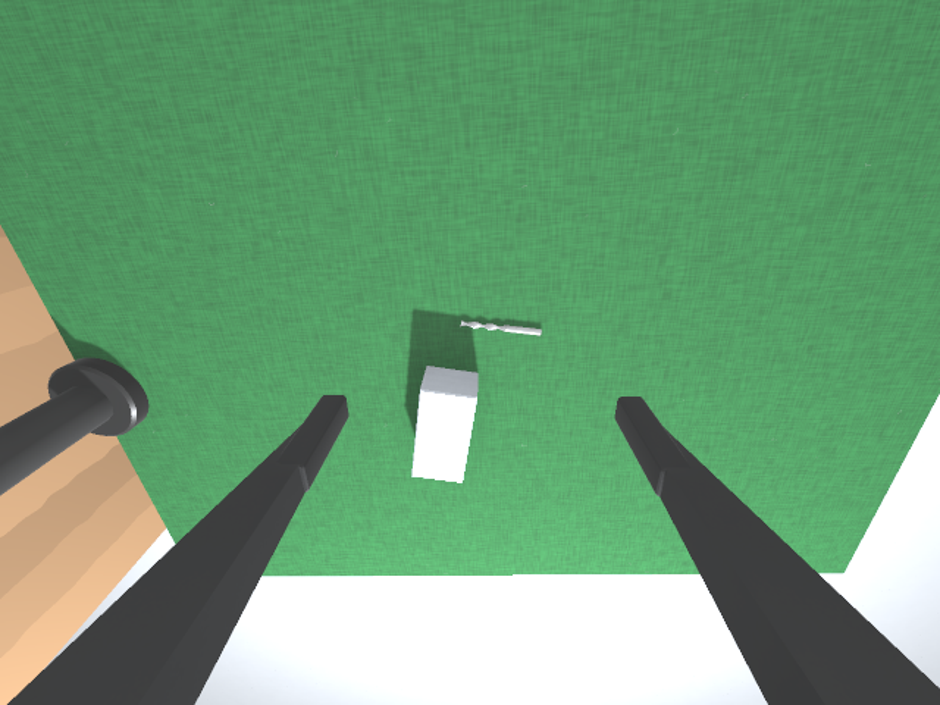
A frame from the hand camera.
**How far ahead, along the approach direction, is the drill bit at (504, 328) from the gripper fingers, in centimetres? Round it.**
Looking down the gripper's axis, the fingertips are behind the drill bit at (504, 328) by 23 centimetres.

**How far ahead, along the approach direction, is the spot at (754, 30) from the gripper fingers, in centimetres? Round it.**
Looking down the gripper's axis, the fingertips are behind the spot at (754, 30) by 23 centimetres.

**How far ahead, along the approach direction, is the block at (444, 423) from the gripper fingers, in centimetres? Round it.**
Looking down the gripper's axis, the fingertips are behind the block at (444, 423) by 19 centimetres.

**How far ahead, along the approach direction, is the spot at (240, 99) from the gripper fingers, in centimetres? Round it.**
Looking down the gripper's axis, the fingertips are behind the spot at (240, 99) by 23 centimetres.

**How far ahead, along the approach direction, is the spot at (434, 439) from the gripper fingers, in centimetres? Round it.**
Looking down the gripper's axis, the fingertips are behind the spot at (434, 439) by 19 centimetres.

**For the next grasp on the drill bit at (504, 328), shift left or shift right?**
With the gripper as reference, the drill bit at (504, 328) sits to the right.

